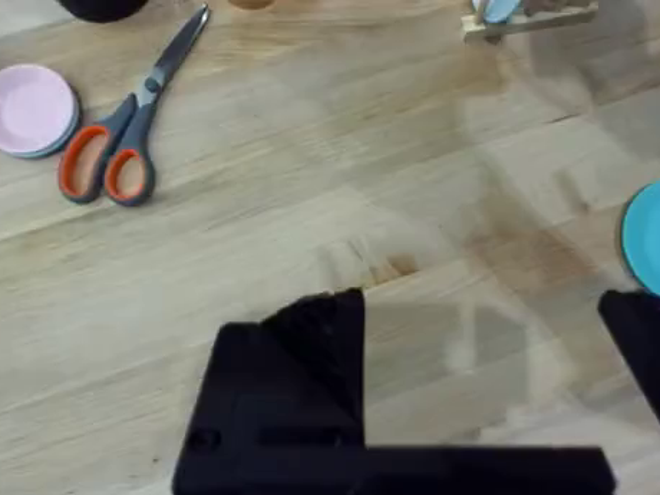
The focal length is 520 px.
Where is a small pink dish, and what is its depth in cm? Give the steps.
Position in the image: (26, 112)
Opposite edges: (27, 65), (27, 154)
Size in the image = 154 − 65 = 89 px
Actual size ≈ 7.9 cm
Depth = focal length × actual size / size in the image = 520 × 7.9 / 89 = 46.2 cm
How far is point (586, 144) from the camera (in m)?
0.474
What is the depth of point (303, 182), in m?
0.457
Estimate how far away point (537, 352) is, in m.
0.442
